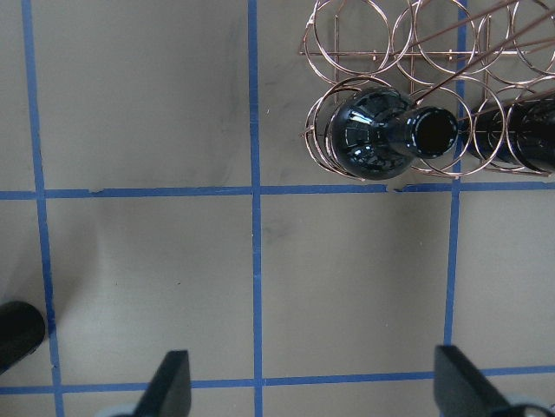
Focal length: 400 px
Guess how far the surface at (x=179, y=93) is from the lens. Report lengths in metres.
0.447 m
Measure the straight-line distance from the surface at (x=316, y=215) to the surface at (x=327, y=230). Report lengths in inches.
0.9 in
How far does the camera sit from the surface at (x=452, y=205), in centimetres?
48.0 cm
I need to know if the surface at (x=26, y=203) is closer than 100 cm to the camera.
yes
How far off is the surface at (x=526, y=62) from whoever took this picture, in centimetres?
40.0 cm
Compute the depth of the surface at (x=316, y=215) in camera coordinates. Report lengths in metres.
0.473 m
